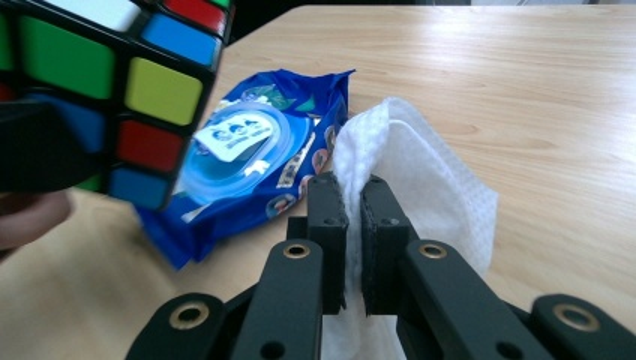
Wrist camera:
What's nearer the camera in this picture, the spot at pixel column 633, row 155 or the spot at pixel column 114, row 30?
the spot at pixel column 114, row 30
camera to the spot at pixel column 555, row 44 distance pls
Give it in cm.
30.8 centimetres
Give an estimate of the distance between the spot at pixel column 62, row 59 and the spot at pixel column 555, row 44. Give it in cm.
38.4 centimetres
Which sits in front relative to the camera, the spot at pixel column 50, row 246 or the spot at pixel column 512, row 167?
the spot at pixel column 512, row 167
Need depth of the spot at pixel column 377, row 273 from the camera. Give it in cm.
7.7 centimetres
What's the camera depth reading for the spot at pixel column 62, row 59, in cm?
6.7 centimetres
